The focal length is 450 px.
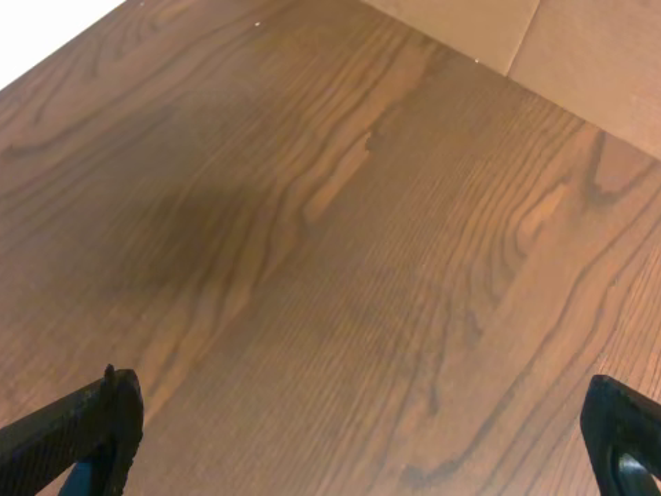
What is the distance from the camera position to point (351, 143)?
0.46 metres

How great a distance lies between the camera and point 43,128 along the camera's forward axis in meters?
0.47

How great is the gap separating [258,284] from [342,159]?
15.1 cm

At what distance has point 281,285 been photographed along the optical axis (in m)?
0.40

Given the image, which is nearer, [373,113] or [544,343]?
[544,343]

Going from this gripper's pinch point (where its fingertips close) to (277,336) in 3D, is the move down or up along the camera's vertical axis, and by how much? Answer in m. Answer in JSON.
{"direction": "down", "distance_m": 0.040}

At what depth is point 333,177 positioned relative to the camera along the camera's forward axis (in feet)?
1.45

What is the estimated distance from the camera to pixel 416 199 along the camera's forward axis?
429 mm

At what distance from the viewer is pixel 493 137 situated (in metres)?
0.46

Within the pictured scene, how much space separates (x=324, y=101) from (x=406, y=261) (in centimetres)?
20.0

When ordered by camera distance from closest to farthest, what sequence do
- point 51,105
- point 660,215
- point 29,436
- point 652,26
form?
1. point 29,436
2. point 652,26
3. point 660,215
4. point 51,105

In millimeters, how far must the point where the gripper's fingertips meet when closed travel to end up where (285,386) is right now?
283

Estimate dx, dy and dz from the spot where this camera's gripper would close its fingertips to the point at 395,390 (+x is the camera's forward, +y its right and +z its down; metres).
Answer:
(0.265, 0.047, 0.081)

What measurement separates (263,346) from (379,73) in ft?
1.05

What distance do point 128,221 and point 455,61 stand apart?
1.265 feet

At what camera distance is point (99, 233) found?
1.382ft

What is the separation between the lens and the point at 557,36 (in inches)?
16.37

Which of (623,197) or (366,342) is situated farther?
(623,197)

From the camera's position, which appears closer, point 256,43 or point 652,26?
point 652,26

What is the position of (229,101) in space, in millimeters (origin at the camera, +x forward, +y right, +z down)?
(482, -106, -156)

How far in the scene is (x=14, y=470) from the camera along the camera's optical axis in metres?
0.07

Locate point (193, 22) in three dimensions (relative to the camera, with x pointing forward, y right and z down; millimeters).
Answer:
(532, -160, -264)

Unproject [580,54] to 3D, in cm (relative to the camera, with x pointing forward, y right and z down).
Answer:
(41.4, 24.3, -18.8)

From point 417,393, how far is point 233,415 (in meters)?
0.15

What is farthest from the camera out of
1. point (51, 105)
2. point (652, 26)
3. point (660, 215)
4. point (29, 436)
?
point (51, 105)

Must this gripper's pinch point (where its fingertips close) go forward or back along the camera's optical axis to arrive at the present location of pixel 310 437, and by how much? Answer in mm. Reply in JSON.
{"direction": "forward", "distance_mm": 253}

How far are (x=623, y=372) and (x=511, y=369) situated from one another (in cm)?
9.7
